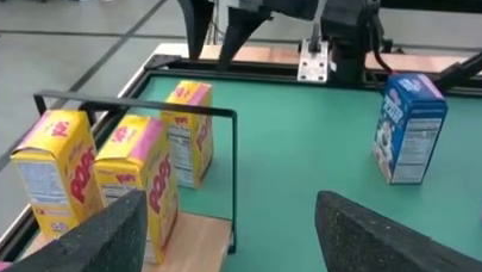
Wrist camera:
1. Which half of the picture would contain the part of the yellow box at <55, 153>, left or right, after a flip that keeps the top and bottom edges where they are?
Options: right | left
right
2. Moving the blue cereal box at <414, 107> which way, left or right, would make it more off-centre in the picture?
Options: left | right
right
